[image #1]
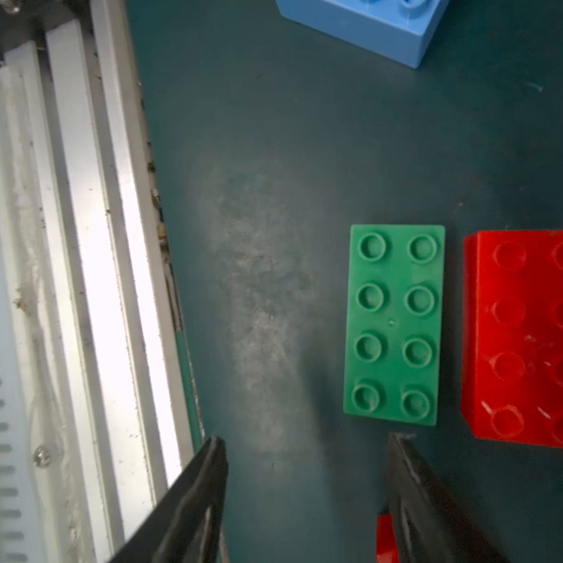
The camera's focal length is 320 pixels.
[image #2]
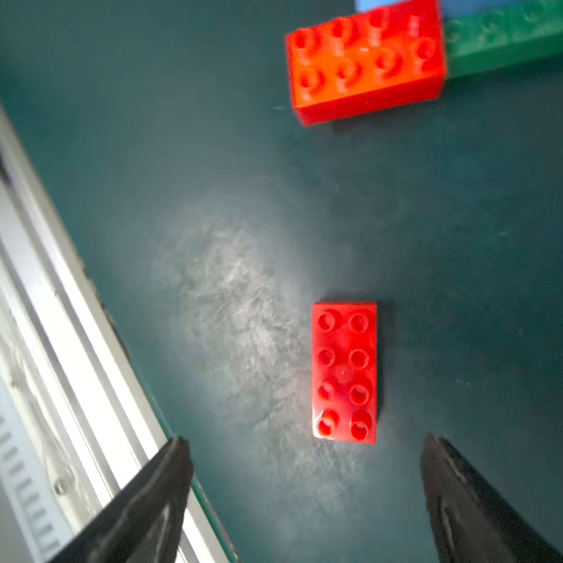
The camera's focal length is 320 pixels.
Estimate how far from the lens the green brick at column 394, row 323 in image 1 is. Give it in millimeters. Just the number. 110
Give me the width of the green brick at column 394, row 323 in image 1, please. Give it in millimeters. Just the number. 32
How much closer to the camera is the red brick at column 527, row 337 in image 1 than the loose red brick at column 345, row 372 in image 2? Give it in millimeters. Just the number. 63
